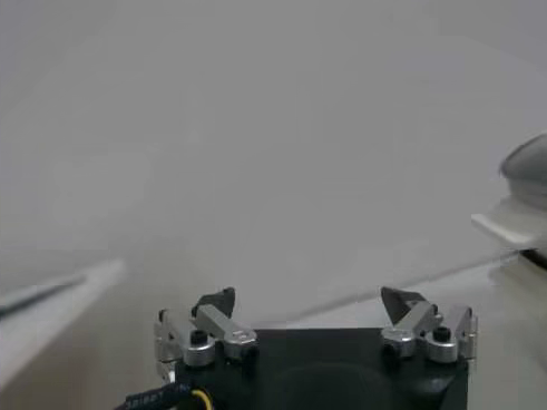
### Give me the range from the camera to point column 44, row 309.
About 17.2 inches.

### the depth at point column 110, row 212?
About 24.2 inches.

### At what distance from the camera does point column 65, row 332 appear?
About 26.5 inches.

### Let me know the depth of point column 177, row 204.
About 23.9 inches.

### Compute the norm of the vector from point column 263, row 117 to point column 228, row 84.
About 2.8 inches.

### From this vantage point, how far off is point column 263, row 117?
About 22.5 inches.

